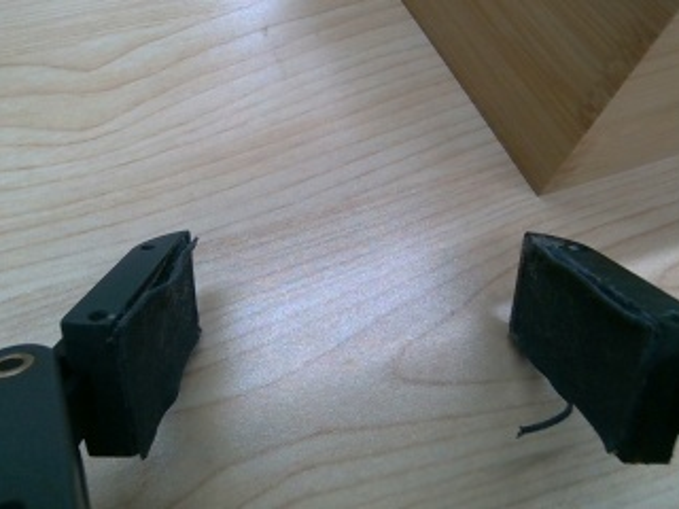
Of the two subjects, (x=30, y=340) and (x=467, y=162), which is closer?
(x=30, y=340)

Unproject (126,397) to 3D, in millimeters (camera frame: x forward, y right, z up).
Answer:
(63, -30, -20)

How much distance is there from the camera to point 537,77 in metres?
0.110

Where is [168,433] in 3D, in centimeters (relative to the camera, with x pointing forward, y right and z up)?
(9.3, -3.5, -3.7)

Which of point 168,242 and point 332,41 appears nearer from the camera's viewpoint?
point 168,242

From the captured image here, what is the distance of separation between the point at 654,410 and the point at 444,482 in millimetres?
41

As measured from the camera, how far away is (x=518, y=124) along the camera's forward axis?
0.399ft

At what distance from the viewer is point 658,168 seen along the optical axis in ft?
0.427

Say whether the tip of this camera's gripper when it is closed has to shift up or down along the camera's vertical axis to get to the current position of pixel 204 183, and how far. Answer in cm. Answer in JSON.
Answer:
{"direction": "up", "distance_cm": 2.1}

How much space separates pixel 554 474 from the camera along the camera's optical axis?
93 millimetres

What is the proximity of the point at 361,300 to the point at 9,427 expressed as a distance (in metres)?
0.073

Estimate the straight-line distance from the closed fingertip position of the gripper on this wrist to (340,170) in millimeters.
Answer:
28

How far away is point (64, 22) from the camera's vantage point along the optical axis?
149 millimetres

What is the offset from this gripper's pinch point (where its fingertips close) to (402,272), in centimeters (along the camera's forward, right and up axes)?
(0.0, 1.2, -0.2)

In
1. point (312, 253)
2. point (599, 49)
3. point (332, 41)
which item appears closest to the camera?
point (599, 49)

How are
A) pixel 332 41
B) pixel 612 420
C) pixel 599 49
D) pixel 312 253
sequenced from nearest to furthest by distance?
pixel 612 420 → pixel 599 49 → pixel 312 253 → pixel 332 41

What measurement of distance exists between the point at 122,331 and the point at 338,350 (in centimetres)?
5.2

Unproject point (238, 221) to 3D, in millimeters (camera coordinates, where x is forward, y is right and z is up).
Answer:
(117, -26, 8)

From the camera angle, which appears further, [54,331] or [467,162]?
[467,162]

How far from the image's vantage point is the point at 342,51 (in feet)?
0.484

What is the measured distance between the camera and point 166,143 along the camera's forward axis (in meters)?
0.127

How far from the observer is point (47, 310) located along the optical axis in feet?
0.340

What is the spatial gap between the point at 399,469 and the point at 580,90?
0.087 meters

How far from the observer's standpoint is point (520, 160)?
12.5cm

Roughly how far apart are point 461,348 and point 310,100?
0.083m

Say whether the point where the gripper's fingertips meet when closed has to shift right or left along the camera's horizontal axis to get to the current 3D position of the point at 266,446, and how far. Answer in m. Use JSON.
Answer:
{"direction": "left", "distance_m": 0.018}
